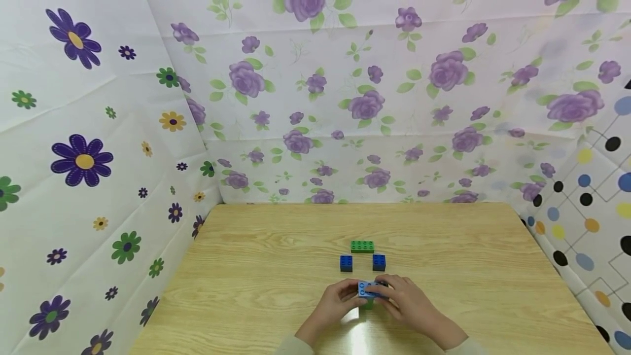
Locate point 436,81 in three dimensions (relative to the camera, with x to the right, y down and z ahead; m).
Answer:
(0.270, -0.243, 0.548)

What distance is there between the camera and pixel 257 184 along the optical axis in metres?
0.807

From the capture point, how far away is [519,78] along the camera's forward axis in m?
0.543

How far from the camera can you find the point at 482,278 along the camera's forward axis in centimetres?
60.5

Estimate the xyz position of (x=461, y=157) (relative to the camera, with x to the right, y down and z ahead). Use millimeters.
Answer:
(408, -65, 687)

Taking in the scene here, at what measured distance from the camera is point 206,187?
31.96 inches

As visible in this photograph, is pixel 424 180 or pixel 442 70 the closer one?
pixel 442 70

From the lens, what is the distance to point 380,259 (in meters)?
0.626

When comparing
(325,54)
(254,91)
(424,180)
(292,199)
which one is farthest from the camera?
(292,199)

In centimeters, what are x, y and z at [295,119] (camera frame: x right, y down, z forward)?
(-5.8, -17.2, 64.0)

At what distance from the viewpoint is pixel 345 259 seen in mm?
635

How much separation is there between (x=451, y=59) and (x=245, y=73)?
0.455 m

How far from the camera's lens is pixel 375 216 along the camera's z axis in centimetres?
78.5

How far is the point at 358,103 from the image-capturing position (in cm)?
60.4

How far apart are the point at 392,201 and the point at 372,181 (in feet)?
0.379

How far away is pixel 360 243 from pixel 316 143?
0.341m

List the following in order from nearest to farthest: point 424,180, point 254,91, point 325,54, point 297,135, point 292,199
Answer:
point 325,54 → point 254,91 → point 297,135 → point 424,180 → point 292,199

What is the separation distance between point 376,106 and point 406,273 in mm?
484

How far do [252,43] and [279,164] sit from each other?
1.173ft

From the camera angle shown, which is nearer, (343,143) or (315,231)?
(343,143)

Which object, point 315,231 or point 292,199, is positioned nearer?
point 315,231

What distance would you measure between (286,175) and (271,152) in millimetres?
105

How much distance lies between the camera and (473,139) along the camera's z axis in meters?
0.650
